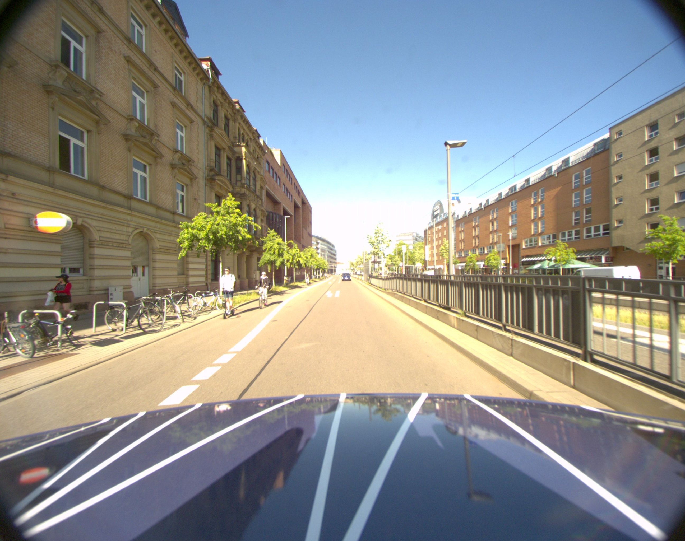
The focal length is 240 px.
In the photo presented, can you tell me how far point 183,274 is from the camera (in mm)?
15628

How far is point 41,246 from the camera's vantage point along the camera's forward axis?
8.14 metres

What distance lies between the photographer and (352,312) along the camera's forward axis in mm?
10206

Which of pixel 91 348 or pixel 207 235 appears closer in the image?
pixel 91 348

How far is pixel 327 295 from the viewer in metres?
18.5

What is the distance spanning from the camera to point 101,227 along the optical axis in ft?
33.2

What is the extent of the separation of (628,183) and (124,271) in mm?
48310

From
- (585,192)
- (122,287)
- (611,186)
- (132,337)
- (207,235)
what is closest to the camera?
(132,337)

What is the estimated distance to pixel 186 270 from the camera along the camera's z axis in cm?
1566

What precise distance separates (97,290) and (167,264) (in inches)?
159

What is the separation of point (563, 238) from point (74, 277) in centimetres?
5393

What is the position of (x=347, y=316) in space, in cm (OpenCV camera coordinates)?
(14, 168, 938)

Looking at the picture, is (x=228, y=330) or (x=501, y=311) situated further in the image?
(x=228, y=330)

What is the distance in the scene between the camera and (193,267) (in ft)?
53.1

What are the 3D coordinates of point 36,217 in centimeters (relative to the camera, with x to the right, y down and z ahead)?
(-1023, -187, 800)

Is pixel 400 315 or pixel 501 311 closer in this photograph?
pixel 501 311

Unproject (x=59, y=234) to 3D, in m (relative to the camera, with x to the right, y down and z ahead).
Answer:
(-9.19, -1.24, 7.76)

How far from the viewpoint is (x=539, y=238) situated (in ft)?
140

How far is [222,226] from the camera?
1355 cm

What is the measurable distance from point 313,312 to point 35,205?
10.0 m

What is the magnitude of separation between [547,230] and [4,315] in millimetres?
56620

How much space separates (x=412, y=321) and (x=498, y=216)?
59.1m

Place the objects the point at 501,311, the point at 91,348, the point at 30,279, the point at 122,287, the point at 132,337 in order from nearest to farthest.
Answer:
the point at 501,311 → the point at 91,348 → the point at 132,337 → the point at 30,279 → the point at 122,287
